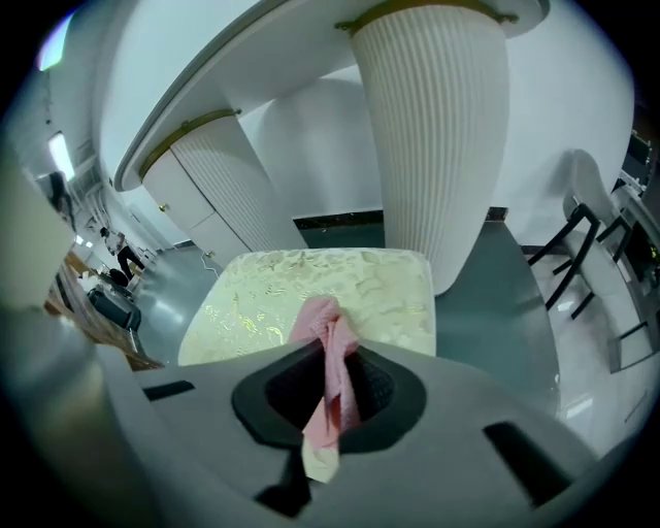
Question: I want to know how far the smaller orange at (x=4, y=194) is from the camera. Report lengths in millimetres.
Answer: Not visible.

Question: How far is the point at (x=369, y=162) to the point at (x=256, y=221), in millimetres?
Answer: 547

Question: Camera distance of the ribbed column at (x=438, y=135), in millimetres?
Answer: 166

